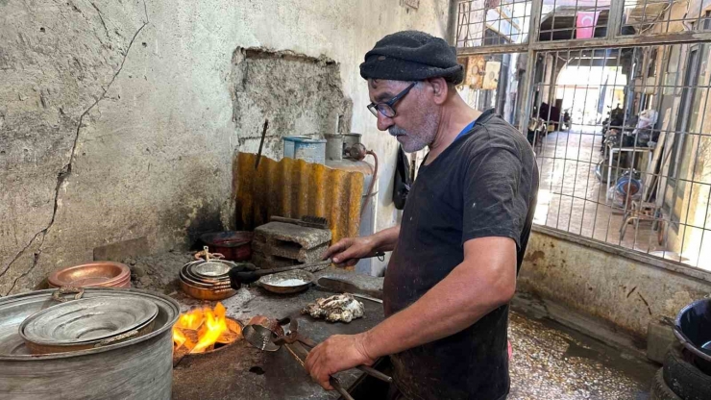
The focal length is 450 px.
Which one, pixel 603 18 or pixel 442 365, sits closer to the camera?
pixel 442 365

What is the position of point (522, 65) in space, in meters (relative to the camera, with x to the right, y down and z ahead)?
(5.36, -4.31, 14.59)

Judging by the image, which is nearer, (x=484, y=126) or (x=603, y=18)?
(x=484, y=126)

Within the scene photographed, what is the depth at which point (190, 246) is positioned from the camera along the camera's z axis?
3.64 m

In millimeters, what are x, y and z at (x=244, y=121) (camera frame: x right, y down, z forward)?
(-965, -681, 3949)

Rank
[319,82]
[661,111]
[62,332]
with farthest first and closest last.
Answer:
[661,111] > [319,82] > [62,332]

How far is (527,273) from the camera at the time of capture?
5.53 meters

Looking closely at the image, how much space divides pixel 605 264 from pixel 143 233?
4435 millimetres

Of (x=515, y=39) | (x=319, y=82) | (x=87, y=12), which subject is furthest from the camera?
(x=515, y=39)

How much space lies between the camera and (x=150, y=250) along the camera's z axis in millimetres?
3334

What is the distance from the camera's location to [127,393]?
1356mm

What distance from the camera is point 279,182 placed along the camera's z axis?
12.6 ft

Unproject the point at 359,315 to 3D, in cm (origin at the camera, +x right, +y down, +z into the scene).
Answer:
(2, 67, 262)

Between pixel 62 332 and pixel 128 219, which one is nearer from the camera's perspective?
pixel 62 332

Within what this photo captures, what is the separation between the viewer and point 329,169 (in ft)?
11.9

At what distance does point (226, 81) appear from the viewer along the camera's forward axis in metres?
3.70

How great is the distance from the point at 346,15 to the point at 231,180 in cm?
232

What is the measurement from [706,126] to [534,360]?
4070 millimetres

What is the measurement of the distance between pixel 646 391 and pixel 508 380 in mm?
2679

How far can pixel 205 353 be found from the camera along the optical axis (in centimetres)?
222

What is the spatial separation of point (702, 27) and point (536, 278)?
3.99 m

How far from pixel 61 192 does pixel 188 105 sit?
1.08 meters

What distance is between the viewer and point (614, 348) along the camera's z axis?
4.42 m
